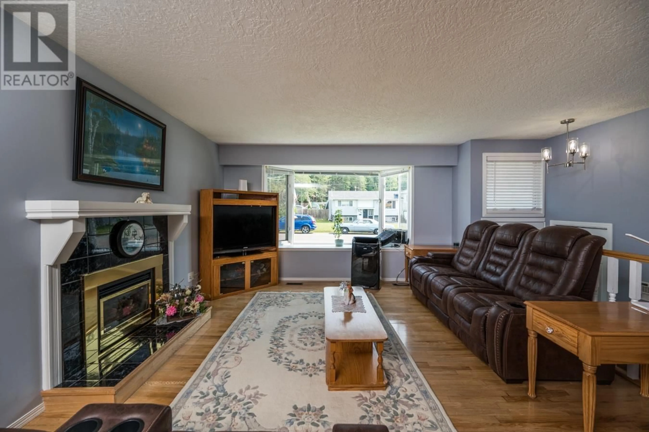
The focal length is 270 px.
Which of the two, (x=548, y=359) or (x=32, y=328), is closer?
(x=32, y=328)

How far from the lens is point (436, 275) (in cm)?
339

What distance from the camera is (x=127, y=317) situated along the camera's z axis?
2553 millimetres

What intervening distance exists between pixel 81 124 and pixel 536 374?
153 inches

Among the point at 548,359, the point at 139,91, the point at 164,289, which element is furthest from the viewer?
the point at 164,289

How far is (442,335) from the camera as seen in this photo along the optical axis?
285 cm

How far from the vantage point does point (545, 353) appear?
204cm

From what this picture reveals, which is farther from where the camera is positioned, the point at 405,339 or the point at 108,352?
the point at 405,339

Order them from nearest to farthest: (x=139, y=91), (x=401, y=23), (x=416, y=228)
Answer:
(x=401, y=23) < (x=139, y=91) < (x=416, y=228)

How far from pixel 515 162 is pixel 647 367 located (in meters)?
3.23

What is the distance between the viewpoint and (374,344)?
2.58 metres

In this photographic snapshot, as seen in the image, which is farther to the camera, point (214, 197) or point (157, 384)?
point (214, 197)

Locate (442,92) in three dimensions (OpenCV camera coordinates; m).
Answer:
(1.11, -1.16, 2.54)

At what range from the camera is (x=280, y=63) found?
2031 mm

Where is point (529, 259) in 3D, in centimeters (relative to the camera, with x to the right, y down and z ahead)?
(210, 45, 276)

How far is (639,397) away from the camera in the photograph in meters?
1.91

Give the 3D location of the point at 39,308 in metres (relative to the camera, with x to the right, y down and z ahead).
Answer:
(-1.84, 0.60, 1.74)

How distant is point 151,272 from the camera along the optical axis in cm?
291

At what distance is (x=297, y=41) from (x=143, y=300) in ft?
9.31

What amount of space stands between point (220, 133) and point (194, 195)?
0.99 metres

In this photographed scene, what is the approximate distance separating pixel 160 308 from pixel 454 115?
153 inches

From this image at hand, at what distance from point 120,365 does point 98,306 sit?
0.51m

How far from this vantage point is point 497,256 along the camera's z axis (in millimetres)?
3258
